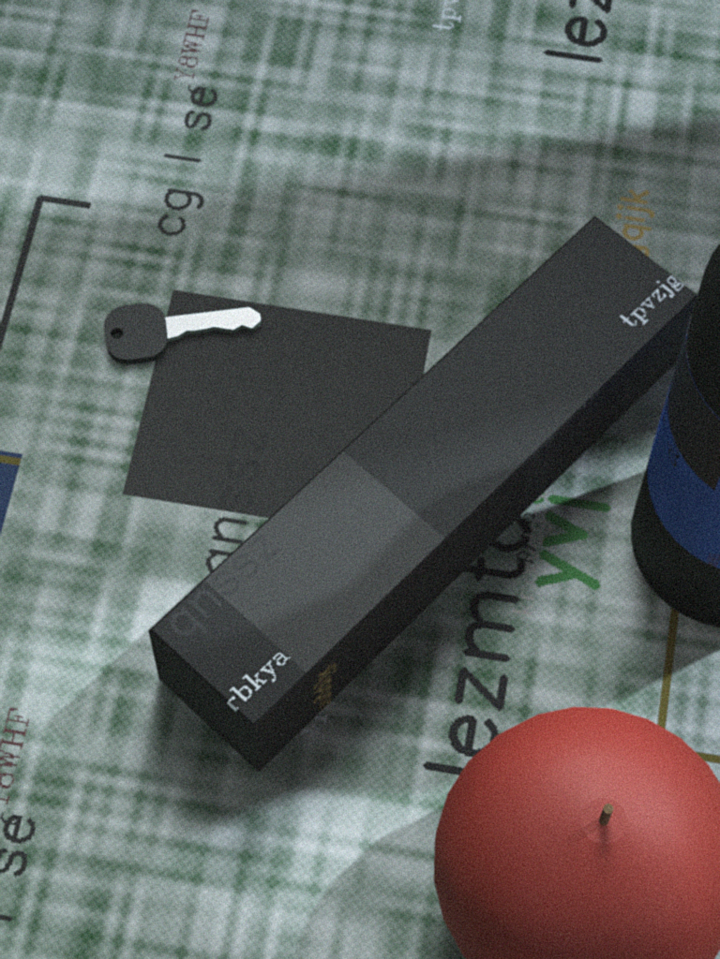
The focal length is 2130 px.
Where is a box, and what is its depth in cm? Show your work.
Pixel: (421, 493)
Edge pixels: (193, 711), (653, 260)
Size in the image = sqrt((653 - 193)**2 + (711 - 260)**2) = 644 px
Real size ~ 19.2 cm
Depth = focal length * real size / size in the image = 2130 * 19.2 / 644 = 63.5 cm
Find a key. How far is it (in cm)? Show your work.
Pixel: (159, 330)
Edge pixels: (105, 337), (260, 318)
Size in the image = sqrt((260 - 105)**2 + (337 - 318)**2) = 156 px
Real size ~ 4.9 cm
Depth = focal length * real size / size in the image = 2130 * 4.9 / 156 = 66.9 cm
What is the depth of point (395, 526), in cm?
60.1
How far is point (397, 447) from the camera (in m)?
0.613
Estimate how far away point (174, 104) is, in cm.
71.3
